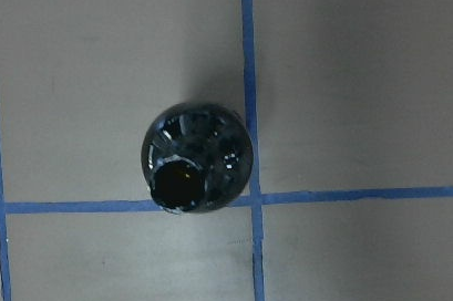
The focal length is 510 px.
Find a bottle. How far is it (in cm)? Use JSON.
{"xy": [197, 148], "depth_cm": 26.8}
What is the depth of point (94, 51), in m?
0.465
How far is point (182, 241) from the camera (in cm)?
48.1
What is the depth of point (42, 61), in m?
0.467
